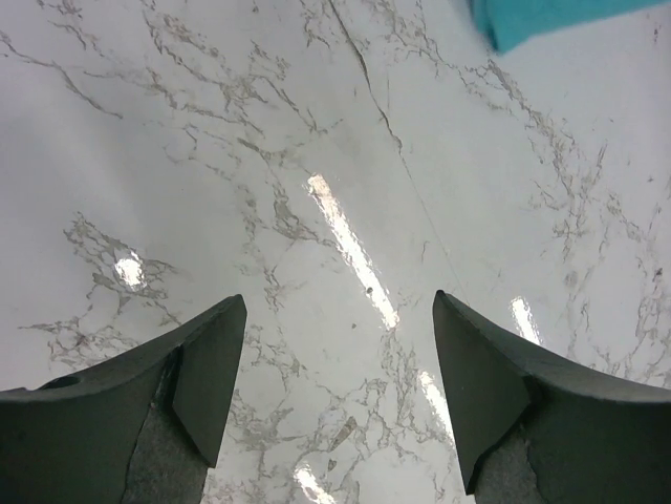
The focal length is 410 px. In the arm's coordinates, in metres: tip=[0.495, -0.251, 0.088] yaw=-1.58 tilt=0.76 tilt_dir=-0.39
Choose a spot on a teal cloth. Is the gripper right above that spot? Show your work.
Teal cloth: at (506, 21)
Where the gripper would land: (292, 265)
Offset right in the picture ≈ 0.121 m
Offset up in the picture ≈ 0.129 m
Picture right, in the arm's axes = (cos(yaw), sin(yaw)) = (cos(-1.58), sin(-1.58)) = (-0.009, -1.000)
Picture up, in the arm's axes = (-sin(yaw), cos(yaw)) = (1.000, -0.009)
Move = offset right × picture right + offset up × picture up = 0.121 × (-0.009, -1.000) + 0.129 × (1.000, -0.009) = (0.128, -0.122) m
Target = tip + move = (0.495, -0.251) + (0.128, -0.122) = (0.623, -0.373) m
Length of the move = √(0.128² + (-0.122)²) = 0.177 m
Lined up (within 0.02 m)? 0.177 ≥ 0.02, so no
